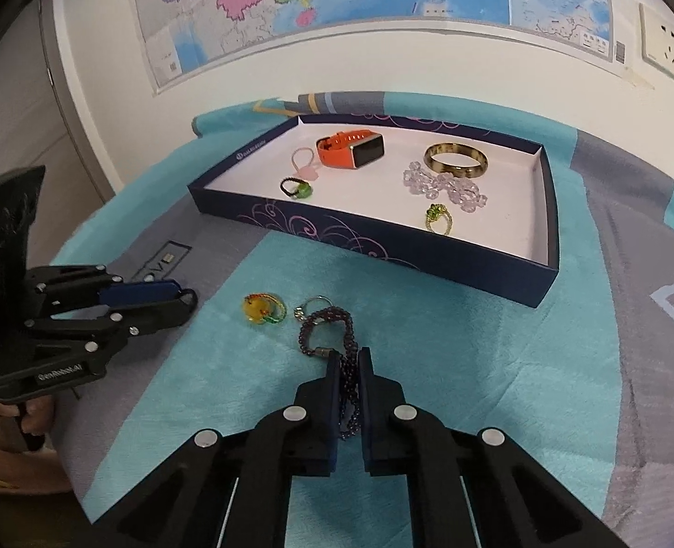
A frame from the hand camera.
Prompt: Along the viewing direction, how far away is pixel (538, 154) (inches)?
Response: 8.2 in.

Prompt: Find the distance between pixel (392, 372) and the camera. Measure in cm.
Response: 12.3 cm.

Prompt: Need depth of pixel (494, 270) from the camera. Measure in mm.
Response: 130 mm.

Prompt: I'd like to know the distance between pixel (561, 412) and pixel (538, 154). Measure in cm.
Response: 23.8 cm.

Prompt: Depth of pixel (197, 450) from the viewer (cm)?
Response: 5.6 cm.

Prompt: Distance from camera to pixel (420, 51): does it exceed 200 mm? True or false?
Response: True.

